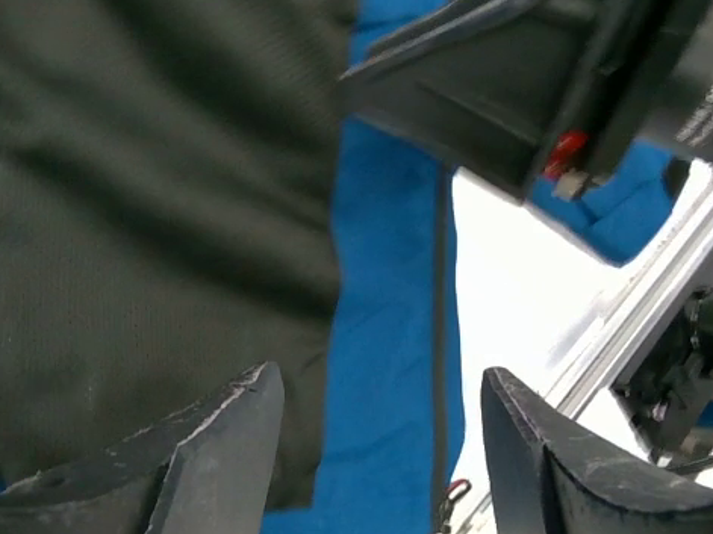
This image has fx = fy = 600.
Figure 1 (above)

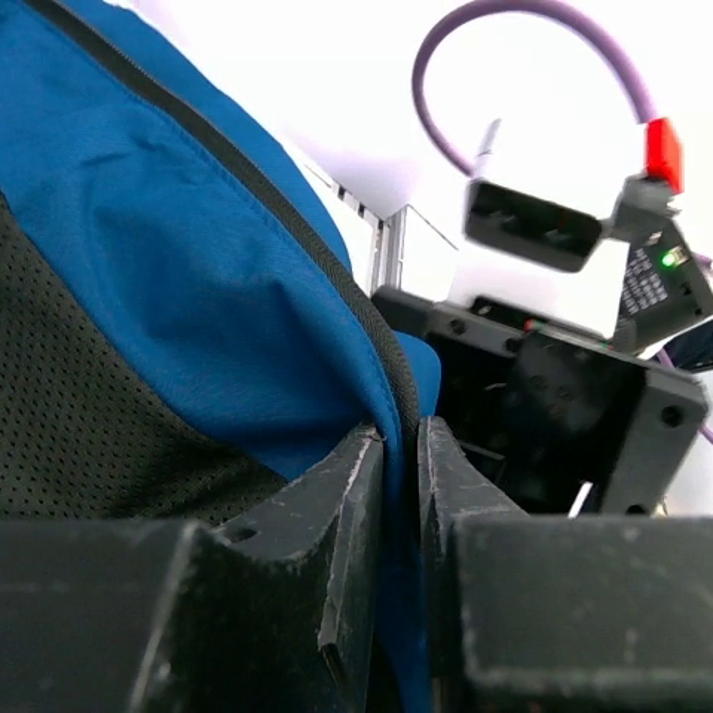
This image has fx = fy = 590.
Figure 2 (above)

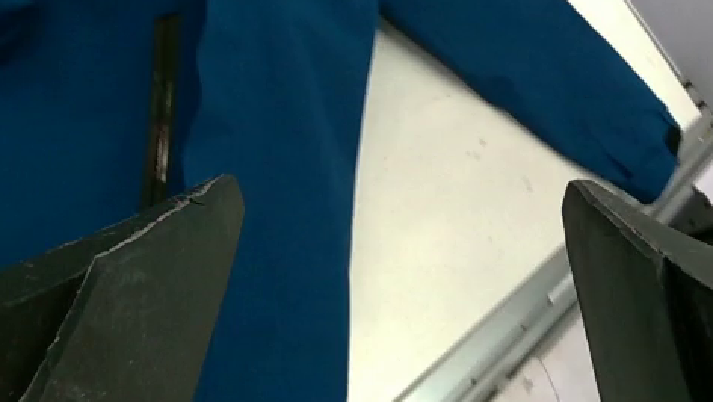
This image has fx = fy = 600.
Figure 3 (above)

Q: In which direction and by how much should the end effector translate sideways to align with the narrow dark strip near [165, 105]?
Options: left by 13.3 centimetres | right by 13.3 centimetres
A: left by 13.3 centimetres
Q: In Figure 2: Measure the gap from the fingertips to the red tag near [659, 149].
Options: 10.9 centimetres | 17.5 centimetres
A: 10.9 centimetres
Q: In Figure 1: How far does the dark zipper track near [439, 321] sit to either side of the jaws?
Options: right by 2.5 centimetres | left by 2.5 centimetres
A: right by 2.5 centimetres
